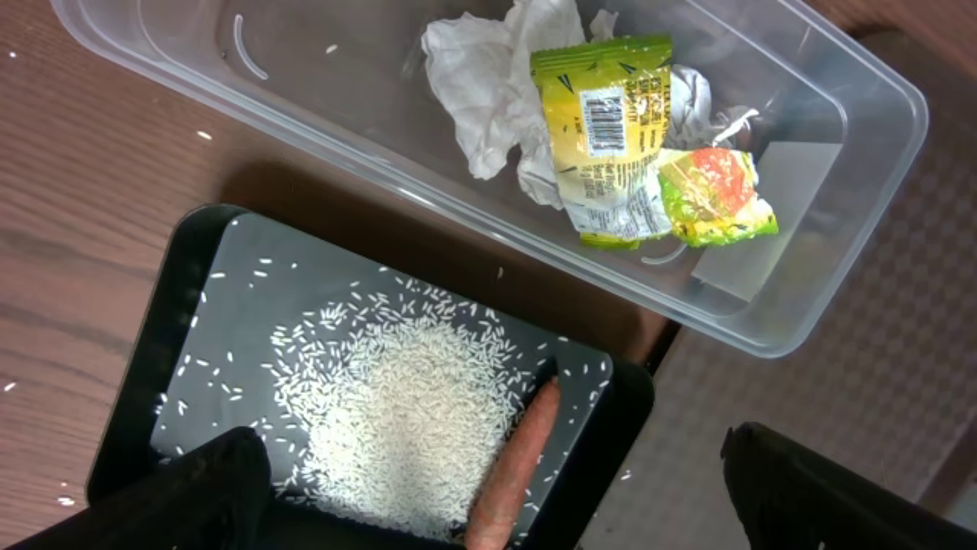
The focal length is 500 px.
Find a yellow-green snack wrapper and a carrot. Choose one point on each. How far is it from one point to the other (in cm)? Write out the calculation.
Yellow-green snack wrapper: pixel (602, 81), depth ≈ 20.3 cm
Carrot: pixel (504, 491), depth ≈ 31.2 cm
Offset across the image ≈ 21.9 cm
Depth offset = 31.2 − 20.3 = 10.9 cm
Distance = √(offset across the image² + depth offset²) = √(21.9² + 10.9²) = 24.5 cm
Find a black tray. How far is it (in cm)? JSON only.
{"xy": [225, 236], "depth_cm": 26.6}
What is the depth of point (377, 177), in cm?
19.0
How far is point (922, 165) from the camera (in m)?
0.33
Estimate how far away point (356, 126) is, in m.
0.27
